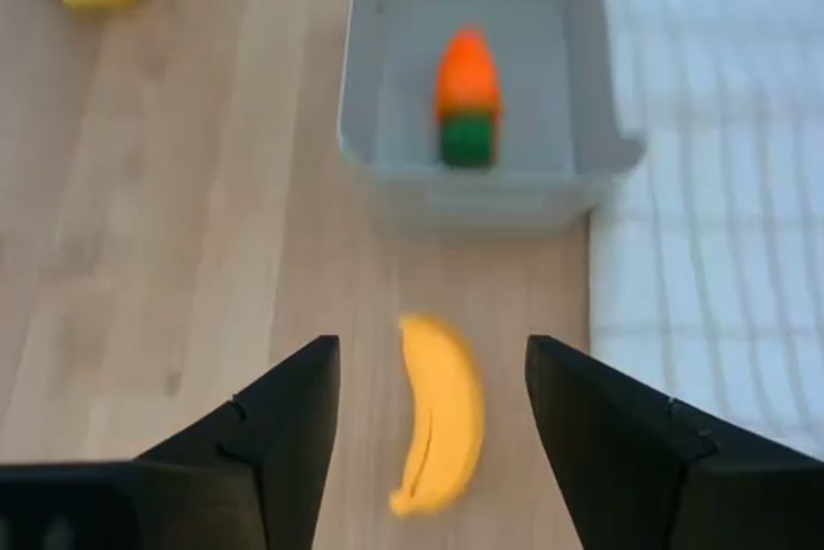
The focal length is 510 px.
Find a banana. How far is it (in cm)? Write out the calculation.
Pixel: (447, 419)
Edges: (433, 512), (445, 324)
Apparent span = √((445 − 433)² + (512 − 324)²) = 188 px
Actual span ≈ 8.7 cm
Depth = focal length × actual span ÷ apparent span = 510 × 8.7 ÷ 188 = 23.6 cm
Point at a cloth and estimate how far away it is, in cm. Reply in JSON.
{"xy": [739, 229], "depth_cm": 27.4}
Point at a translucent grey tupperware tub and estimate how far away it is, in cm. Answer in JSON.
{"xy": [566, 153], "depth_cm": 30.5}
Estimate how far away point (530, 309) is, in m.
0.277
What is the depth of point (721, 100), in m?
0.290
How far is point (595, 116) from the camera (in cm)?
28.8
